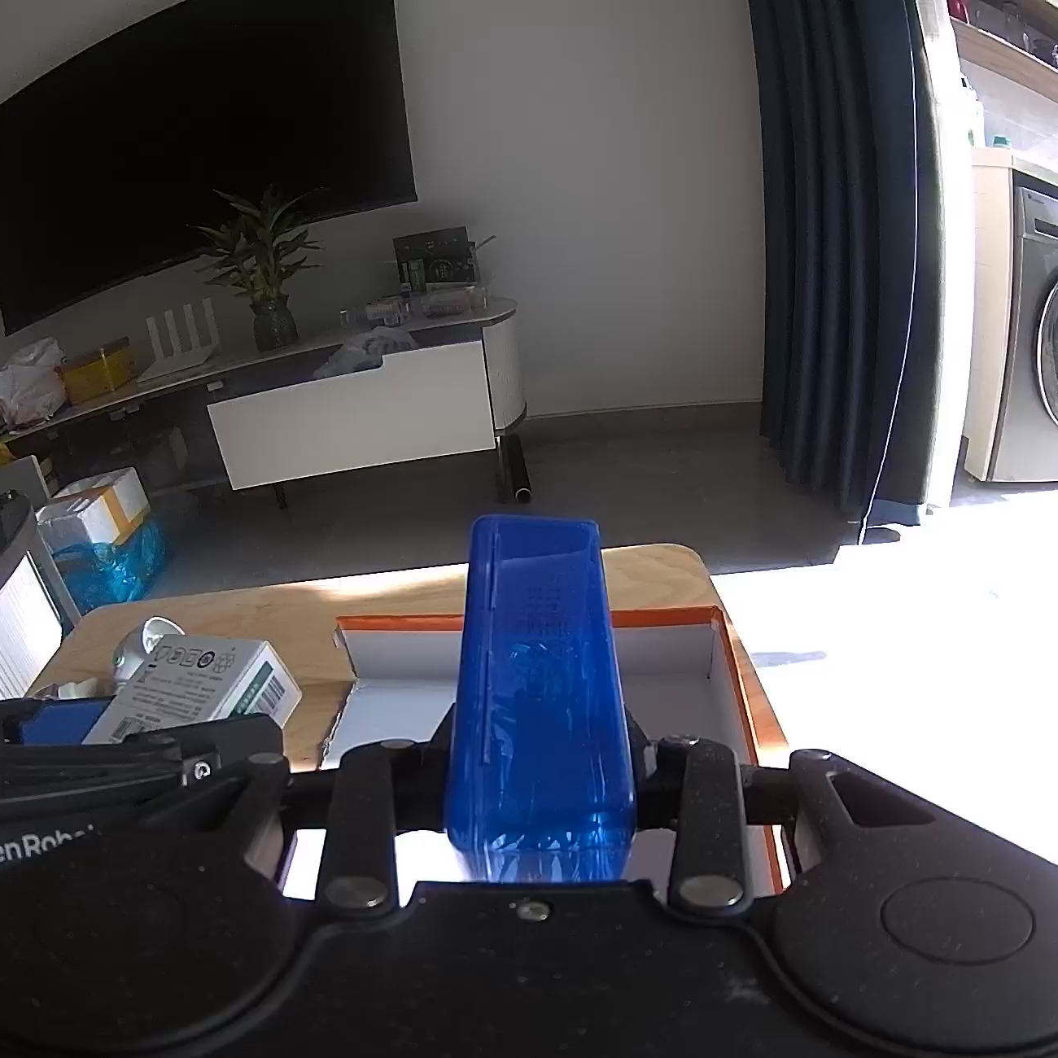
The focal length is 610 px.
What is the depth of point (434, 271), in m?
1.308
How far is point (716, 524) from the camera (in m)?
1.207
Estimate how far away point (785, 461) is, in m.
1.332
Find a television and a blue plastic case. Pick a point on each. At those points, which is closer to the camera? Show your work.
Television: pixel (196, 155), depth ~ 105.9 cm
Blue plastic case: pixel (537, 692), depth ~ 10.3 cm
Compare the depths: 10.3 < 105.9
Closer to the camera: blue plastic case
